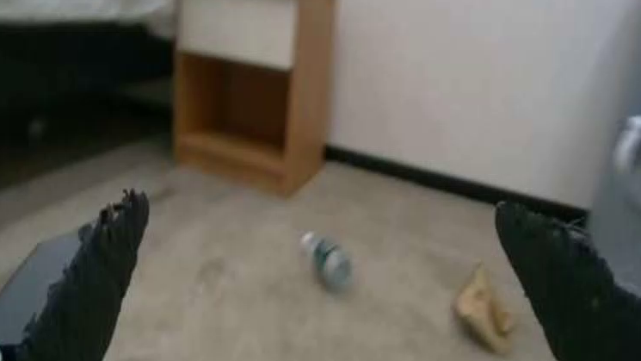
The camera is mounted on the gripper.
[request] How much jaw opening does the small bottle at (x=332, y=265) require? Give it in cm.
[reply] 6.3 cm
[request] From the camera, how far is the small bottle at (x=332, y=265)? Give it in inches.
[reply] 32.8 in
